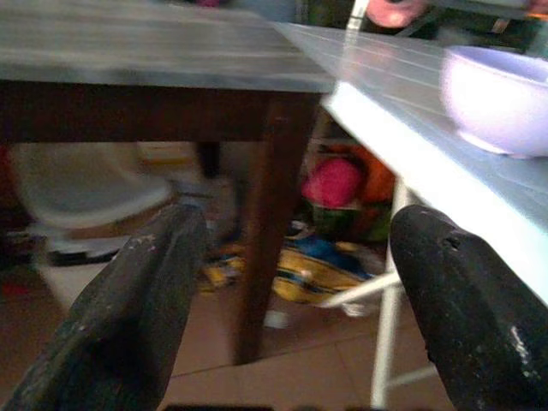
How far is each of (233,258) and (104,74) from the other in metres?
0.62

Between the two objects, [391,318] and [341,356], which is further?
[341,356]

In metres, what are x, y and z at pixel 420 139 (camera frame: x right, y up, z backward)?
(0.129, 0.059, -0.312)

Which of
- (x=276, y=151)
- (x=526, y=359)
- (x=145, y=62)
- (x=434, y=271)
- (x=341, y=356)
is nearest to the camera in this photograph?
(x=526, y=359)

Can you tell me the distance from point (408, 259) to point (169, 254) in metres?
0.06

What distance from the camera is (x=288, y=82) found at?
39.6 centimetres

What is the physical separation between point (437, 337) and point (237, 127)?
0.39 m

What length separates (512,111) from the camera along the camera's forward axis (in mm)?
260

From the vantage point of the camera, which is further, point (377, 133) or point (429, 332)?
point (377, 133)

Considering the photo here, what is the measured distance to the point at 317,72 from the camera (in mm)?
420

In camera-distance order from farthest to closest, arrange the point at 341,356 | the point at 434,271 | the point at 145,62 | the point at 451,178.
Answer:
1. the point at 341,356
2. the point at 145,62
3. the point at 451,178
4. the point at 434,271

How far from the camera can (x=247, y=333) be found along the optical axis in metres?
0.75

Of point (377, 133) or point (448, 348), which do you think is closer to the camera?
point (448, 348)

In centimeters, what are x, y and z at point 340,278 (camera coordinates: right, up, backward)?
(15.5, -18.0, -85.9)

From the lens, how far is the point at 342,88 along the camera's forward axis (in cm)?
41.3

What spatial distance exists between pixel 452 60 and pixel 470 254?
282 mm

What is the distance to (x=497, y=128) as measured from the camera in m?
0.28

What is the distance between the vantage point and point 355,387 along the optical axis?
31.66 inches

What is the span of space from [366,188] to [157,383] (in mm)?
956

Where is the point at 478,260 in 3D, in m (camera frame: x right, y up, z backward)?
(0.039, -0.011, -0.068)

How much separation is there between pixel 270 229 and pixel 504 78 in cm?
37.1

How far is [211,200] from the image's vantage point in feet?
2.92

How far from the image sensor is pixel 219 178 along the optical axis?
1.00m
